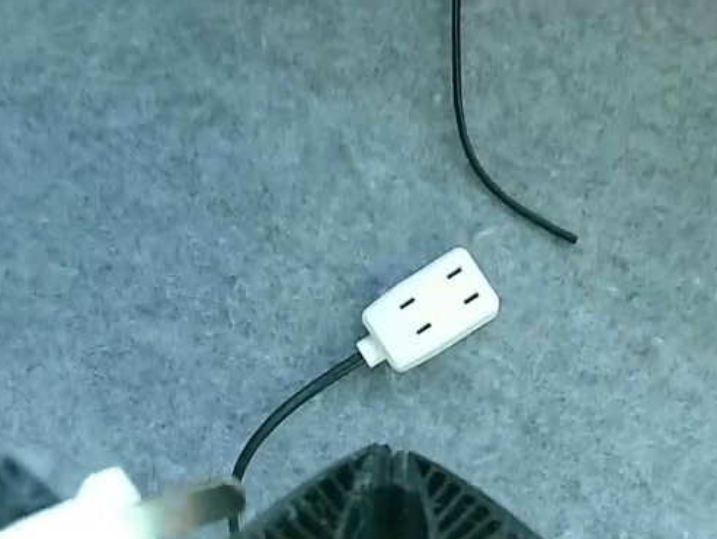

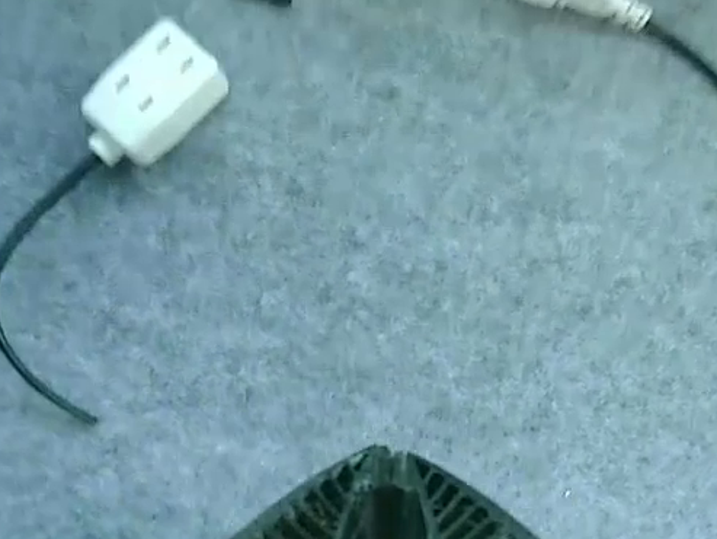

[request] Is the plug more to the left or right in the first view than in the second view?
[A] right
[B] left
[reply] [A]
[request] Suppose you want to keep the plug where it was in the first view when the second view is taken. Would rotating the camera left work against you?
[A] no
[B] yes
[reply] [A]
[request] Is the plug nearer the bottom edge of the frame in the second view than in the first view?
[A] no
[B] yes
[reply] [A]
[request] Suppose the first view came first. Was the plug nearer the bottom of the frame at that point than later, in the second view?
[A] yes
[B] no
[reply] [A]
